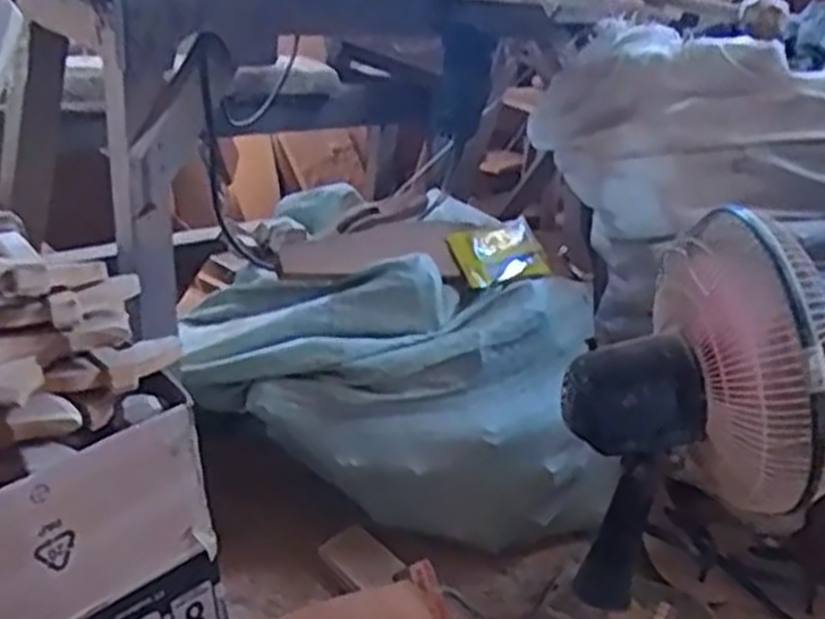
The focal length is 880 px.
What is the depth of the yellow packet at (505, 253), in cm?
123.4
